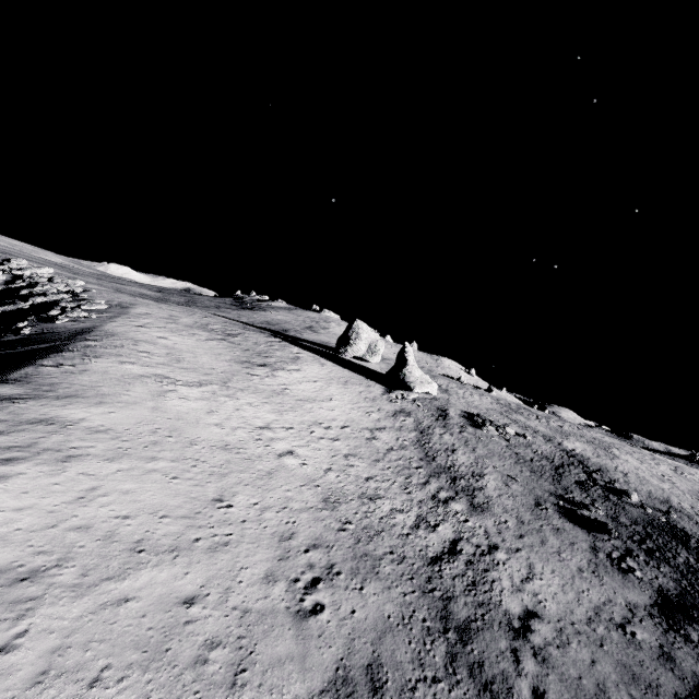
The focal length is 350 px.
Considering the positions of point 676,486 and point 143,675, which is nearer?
point 143,675

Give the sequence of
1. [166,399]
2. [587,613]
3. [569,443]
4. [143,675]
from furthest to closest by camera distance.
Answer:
[569,443] > [166,399] > [587,613] > [143,675]

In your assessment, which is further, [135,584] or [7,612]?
[135,584]

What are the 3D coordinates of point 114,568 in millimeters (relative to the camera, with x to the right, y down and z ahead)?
(-7092, 6598, 10531)

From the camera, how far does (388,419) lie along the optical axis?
3534 centimetres

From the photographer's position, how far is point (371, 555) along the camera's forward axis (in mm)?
16562

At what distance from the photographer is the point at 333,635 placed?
11.5 m

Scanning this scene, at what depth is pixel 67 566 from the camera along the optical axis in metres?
9.96

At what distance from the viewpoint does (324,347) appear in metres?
58.7

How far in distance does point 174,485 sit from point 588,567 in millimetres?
23670

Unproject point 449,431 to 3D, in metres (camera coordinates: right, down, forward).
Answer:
(10.54, 8.70, 36.88)

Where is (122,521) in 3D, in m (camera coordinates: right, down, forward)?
(-8.02, 6.09, 12.38)

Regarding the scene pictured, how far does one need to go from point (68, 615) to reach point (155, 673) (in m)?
2.68

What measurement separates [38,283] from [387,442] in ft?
139

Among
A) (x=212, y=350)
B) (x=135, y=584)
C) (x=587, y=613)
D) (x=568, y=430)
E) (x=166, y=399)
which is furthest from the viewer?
(x=568, y=430)

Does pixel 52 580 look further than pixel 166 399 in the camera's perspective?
No

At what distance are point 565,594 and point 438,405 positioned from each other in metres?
26.1

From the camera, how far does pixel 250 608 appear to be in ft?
37.0

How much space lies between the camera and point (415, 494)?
2427cm

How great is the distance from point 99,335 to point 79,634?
2526 cm

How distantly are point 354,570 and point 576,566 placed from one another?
48.2ft

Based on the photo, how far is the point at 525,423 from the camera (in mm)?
47406

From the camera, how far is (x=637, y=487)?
3347 cm
